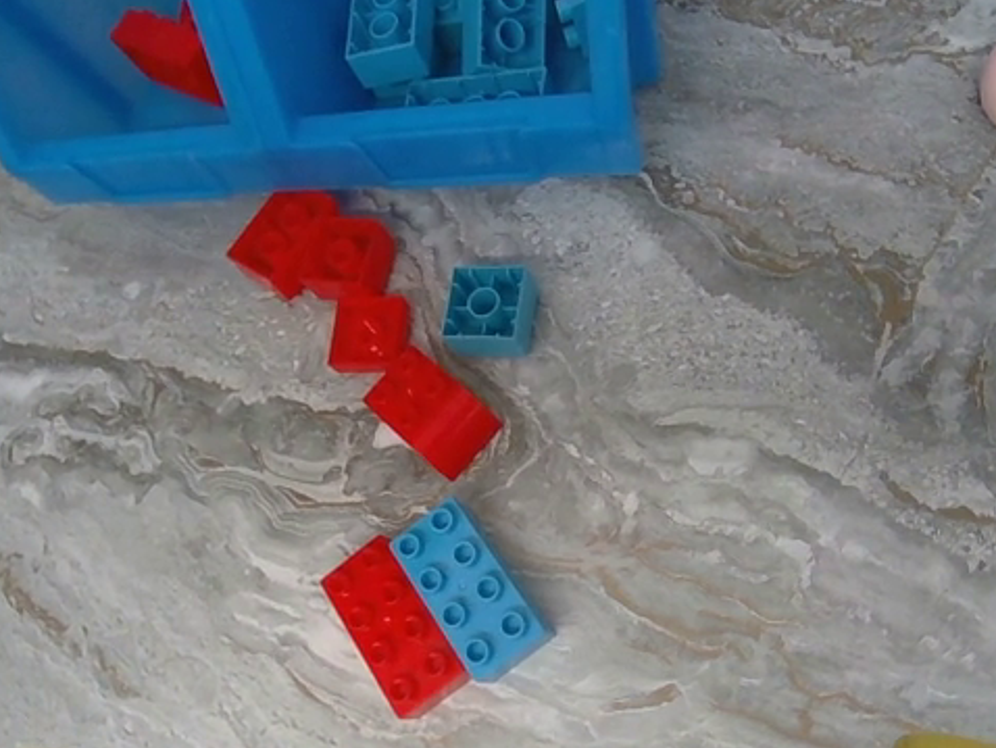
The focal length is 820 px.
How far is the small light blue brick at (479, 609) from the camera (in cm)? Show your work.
Actual size ≈ 6.5 cm
Edge pixels: (418, 523), (517, 662)
Apparent size = √((517 - 418)² + (662 - 523)²) = 171 px
Distance from the camera = focal length × actual size / apparent size = 820 × 6.5 / 171 = 31.2 cm
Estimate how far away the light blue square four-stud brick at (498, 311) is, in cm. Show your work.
Actual size ≈ 3.6 cm
Edge pixels: (446, 311), (536, 311)
Apparent size = 536 - 446 = 90 px
Distance from the camera = focal length × actual size / apparent size = 820 × 3.6 / 90 = 32.8 cm
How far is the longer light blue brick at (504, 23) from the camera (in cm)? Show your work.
Actual size ≈ 3.4 cm
Edge pixels: (465, 23), (544, 23)
Apparent size = 544 - 465 = 79 px
Distance from the camera = focal length × actual size / apparent size = 820 × 3.4 / 79 = 35.3 cm
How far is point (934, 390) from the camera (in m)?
0.284
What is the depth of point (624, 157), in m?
0.296
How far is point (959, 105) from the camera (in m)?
0.307
